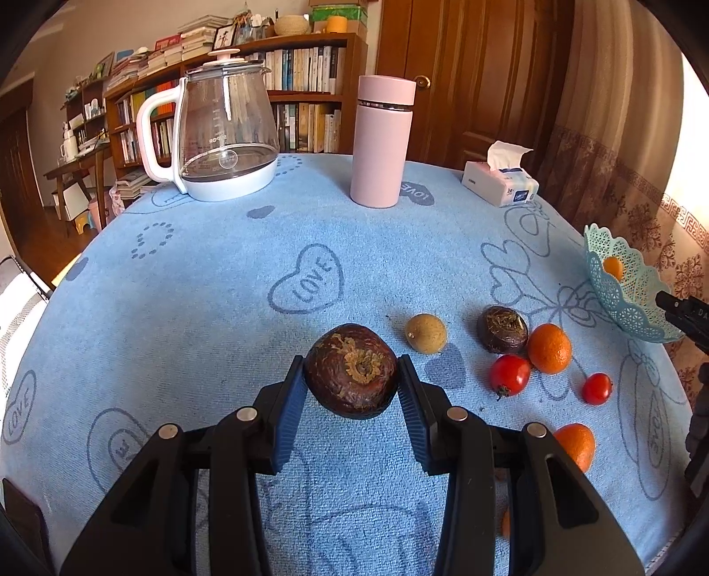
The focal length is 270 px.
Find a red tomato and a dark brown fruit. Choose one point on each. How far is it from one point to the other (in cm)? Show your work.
Red tomato: pixel (510, 371), depth ≈ 15.0 cm
Dark brown fruit: pixel (350, 367), depth ≈ 10.6 cm
Gap across the image ≈ 10.5 cm
Depth gap = 15.0 − 10.6 = 4.4 cm
Total distance = √(gap across the image² + depth gap²) = √(10.5² + 4.4²) = 11.4 cm
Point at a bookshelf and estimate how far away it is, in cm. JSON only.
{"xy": [355, 63], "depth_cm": 75.1}
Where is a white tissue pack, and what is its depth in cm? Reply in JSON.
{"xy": [498, 180], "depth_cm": 36.0}
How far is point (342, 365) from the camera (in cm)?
10.6
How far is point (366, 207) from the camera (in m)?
0.323
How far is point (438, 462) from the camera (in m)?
0.064
